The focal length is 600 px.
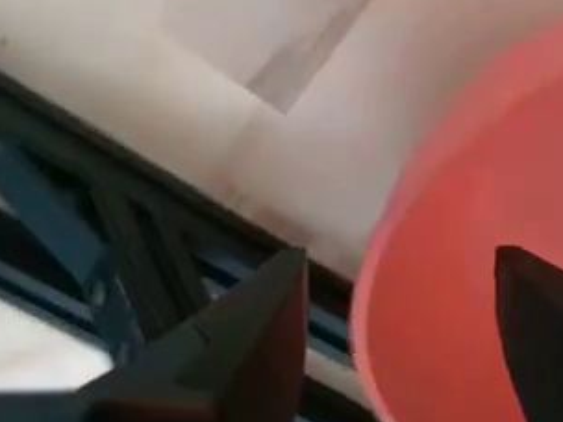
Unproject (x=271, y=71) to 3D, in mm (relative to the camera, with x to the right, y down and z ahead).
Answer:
(-3, -42, 179)

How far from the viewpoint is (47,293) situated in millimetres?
229

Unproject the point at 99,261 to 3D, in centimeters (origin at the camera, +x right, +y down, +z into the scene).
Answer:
(-5.2, 1.4, 18.2)

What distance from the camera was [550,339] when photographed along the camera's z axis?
0.080 m

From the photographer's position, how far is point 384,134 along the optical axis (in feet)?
0.605

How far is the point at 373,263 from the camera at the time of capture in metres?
0.123

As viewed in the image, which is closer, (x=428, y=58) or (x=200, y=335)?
(x=200, y=335)

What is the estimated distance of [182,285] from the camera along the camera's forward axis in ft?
0.606

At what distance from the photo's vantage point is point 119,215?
0.619 ft

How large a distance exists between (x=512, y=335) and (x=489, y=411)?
0.321ft

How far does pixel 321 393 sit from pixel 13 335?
0.446ft

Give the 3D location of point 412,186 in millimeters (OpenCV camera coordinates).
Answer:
(25, -5, 111)

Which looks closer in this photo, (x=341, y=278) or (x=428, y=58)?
(x=428, y=58)

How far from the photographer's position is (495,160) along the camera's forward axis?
6.47 inches

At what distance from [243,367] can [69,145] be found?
0.148m

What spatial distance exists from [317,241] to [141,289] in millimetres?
65

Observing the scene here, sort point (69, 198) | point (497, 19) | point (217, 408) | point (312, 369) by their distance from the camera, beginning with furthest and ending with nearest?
point (312, 369) > point (69, 198) > point (497, 19) > point (217, 408)

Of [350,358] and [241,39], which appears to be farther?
[350,358]

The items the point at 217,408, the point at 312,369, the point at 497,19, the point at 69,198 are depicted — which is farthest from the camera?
the point at 312,369

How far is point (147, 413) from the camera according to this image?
0.044m

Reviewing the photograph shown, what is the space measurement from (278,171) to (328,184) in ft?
0.056

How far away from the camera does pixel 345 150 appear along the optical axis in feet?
0.626
